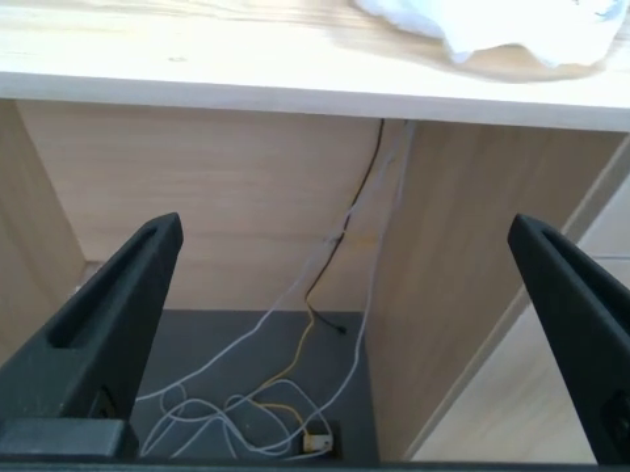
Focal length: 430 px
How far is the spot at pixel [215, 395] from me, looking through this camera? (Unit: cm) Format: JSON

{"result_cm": 107}

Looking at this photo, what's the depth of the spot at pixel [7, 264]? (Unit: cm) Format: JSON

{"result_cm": 75}

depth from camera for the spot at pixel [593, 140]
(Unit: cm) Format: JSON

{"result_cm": 37}

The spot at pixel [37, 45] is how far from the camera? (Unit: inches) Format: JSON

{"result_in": 12}

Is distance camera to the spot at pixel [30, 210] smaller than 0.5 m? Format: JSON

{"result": false}

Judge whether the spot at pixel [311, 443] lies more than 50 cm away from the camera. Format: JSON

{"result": true}

